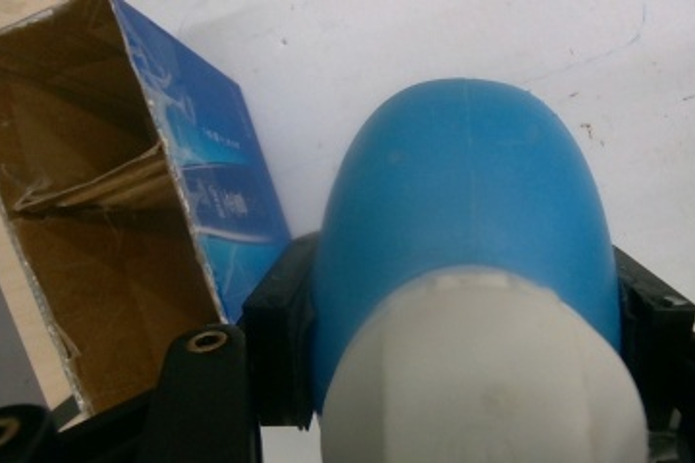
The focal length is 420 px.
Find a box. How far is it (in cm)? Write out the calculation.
Pixel: (138, 203)
Edges: (12, 235), (255, 136)
Span in the image = sqrt((255 - 12)**2 + (235 - 136)**2) = 262 px
True span ~ 18.4 cm
Depth = focal length * true span / span in the image = 420 * 18.4 / 262 = 29.5 cm
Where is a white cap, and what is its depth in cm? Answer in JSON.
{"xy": [481, 379], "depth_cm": 5.1}
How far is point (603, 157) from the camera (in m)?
0.387
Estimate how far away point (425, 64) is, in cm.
38.6
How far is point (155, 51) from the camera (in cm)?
25.1
